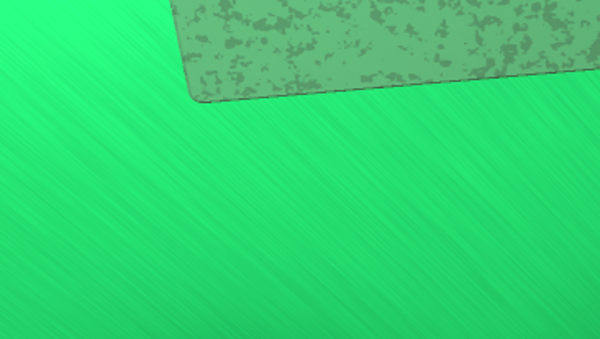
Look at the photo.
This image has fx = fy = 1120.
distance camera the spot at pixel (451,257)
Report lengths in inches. The depth is 13 in.
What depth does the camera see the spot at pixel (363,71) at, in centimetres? 27 cm.
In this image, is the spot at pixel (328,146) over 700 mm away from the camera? no
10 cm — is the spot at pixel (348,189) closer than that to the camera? no
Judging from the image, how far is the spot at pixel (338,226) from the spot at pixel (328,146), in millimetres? About 27 mm, straight-line.
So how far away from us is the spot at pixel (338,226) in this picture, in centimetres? 32 cm.
